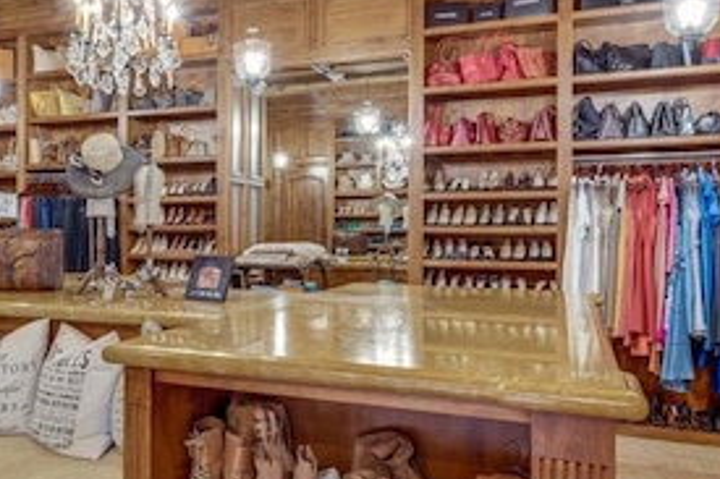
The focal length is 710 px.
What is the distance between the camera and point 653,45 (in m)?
4.63

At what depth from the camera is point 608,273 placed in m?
4.49

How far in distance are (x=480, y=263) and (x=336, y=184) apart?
138cm

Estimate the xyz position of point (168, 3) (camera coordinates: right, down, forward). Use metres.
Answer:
(-0.91, -1.11, 3.25)

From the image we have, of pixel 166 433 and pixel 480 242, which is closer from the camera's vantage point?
pixel 166 433

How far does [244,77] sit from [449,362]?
3558mm

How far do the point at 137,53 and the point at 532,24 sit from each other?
2692 mm

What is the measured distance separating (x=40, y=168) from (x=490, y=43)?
141 inches

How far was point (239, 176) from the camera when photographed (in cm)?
530

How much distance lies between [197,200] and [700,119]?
3.27 meters

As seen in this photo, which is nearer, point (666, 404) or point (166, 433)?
point (166, 433)

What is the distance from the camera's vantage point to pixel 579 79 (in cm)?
464

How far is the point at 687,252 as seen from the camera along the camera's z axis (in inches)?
168

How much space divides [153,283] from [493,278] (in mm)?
2747

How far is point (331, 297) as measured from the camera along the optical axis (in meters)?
2.44

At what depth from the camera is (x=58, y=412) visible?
192 cm

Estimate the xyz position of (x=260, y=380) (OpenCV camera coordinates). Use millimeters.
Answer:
(-202, 274, 1373)

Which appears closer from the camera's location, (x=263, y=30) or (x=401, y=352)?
(x=401, y=352)

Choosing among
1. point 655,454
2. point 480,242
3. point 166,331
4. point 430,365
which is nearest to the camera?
point 430,365

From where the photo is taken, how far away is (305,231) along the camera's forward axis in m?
5.68

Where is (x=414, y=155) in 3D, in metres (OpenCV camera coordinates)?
(0.31, -0.55, 4.84)

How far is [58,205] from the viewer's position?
547 centimetres

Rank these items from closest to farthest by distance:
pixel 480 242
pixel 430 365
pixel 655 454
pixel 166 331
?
pixel 430 365 < pixel 166 331 < pixel 655 454 < pixel 480 242
